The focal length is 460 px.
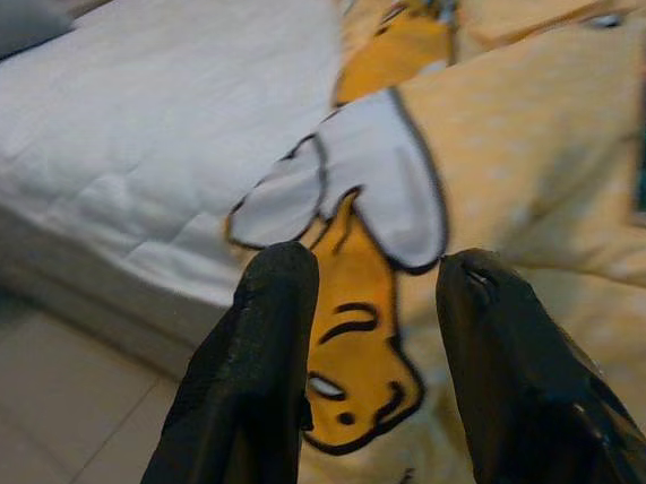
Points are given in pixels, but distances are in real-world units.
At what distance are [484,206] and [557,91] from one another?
0.12 m

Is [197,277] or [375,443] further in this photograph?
[197,277]

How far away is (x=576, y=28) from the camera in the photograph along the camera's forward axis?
36.4 cm

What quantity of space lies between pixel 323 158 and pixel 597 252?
0.639ft

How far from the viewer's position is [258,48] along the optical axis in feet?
2.23

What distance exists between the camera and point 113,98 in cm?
70.2

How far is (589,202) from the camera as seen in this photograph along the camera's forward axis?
288 millimetres

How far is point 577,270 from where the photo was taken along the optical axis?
0.28 metres

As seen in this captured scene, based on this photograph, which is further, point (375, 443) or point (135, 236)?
point (135, 236)

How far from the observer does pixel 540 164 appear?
0.27 metres

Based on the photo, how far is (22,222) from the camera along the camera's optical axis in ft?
2.40

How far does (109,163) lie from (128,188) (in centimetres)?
6.2

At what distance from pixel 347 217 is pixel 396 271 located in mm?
58

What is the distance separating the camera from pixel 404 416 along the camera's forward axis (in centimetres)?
25.7

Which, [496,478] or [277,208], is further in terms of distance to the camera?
[277,208]

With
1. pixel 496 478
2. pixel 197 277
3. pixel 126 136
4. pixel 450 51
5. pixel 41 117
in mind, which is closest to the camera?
pixel 496 478

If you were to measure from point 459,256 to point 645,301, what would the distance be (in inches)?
8.84

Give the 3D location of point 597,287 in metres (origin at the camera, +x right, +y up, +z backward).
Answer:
(0.163, -0.027, -0.267)

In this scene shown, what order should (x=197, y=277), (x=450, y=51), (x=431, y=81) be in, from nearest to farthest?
1. (x=431, y=81)
2. (x=450, y=51)
3. (x=197, y=277)

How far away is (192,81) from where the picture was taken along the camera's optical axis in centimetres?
65.6

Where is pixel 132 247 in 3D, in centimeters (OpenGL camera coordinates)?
(-22.6, -0.6, -56.1)

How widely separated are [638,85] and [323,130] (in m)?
0.23

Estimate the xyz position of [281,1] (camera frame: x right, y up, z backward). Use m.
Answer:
(-0.074, 0.431, -0.825)
